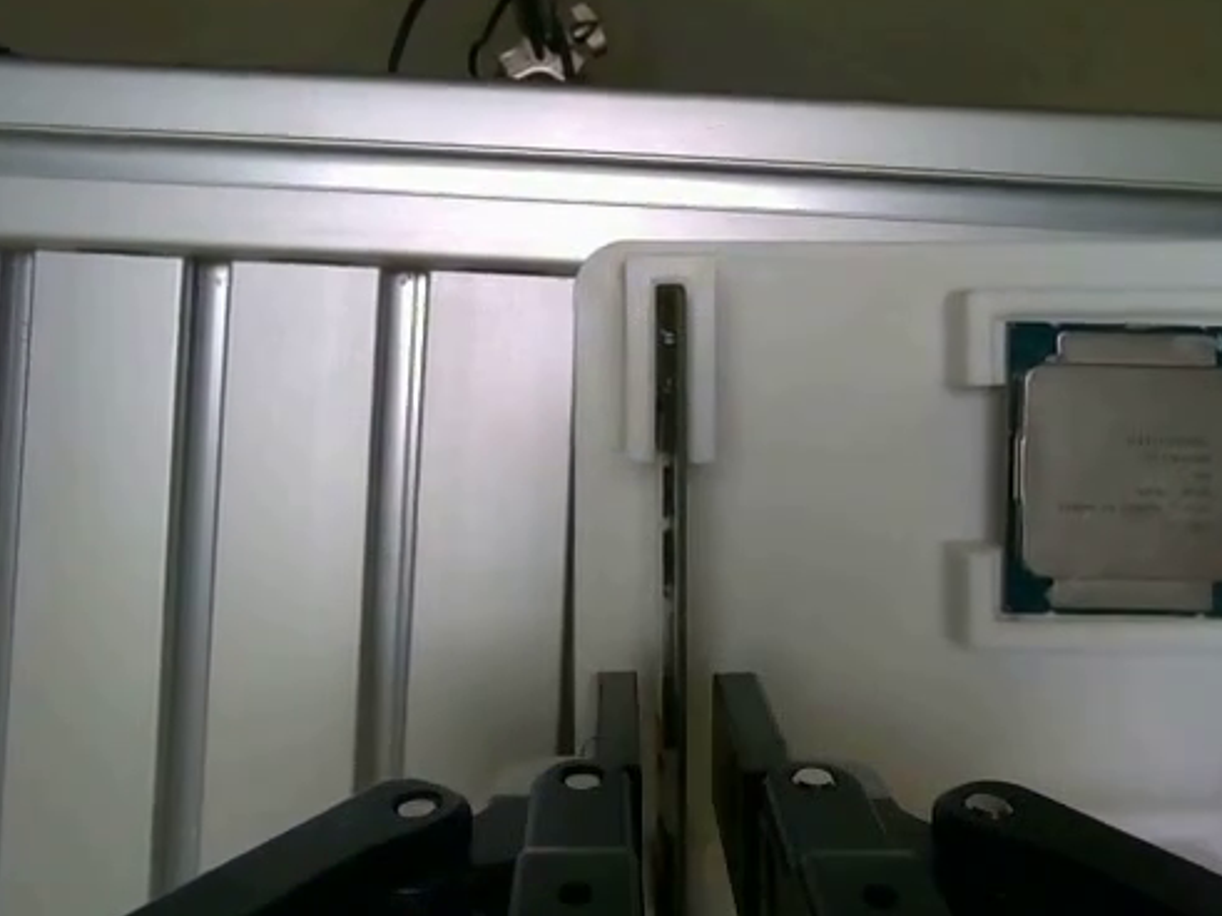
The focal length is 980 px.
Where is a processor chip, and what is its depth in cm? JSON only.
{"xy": [1136, 424], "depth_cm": 17.2}
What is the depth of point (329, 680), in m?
0.194
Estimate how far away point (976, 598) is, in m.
0.176
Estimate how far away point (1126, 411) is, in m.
0.172
